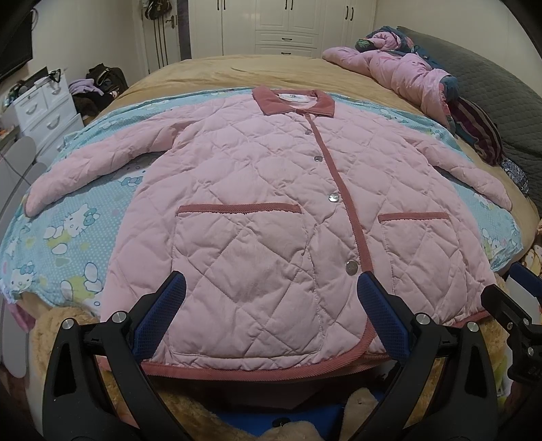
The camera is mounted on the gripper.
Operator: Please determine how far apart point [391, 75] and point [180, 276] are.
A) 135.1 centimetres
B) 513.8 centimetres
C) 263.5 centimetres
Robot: A
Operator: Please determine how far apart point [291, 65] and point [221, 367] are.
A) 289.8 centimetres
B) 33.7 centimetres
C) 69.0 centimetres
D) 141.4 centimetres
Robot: D
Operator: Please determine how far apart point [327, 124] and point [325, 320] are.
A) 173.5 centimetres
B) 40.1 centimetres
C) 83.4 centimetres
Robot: B
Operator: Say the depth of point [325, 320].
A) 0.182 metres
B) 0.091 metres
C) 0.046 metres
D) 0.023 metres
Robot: A
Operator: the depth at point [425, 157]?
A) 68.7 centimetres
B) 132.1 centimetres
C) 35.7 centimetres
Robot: C
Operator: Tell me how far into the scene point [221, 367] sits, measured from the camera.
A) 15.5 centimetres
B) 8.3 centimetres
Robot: A
